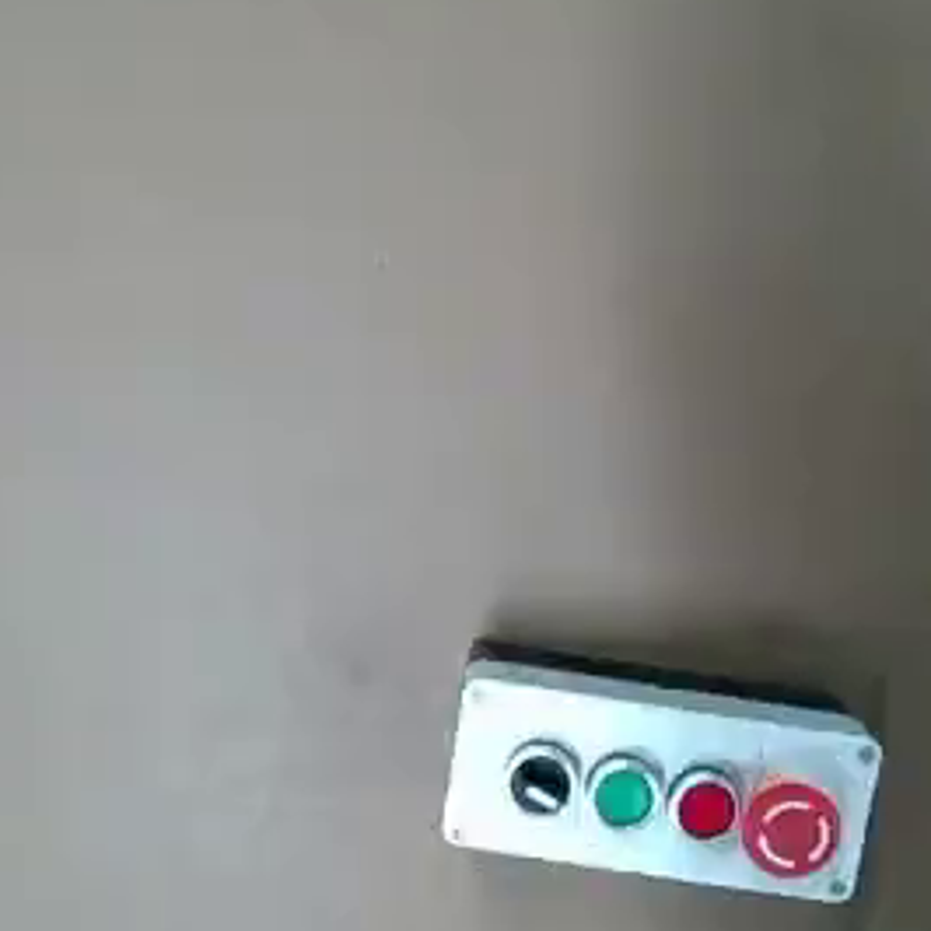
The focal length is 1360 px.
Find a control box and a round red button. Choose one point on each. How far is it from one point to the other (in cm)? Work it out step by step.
Control box: at (593, 761), depth ≈ 54.5 cm
Round red button: at (789, 838), depth ≈ 52.8 cm
Difference across the image ≈ 8.0 cm
Depth difference = 54.5 - 52.8 = 1.7 cm
Straight-line distance = √(difference across the image² + depth difference²) = √(8.0² + 1.7²) = 8.2 cm
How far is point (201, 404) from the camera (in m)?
0.593
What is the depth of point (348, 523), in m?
0.600
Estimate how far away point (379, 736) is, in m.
0.615
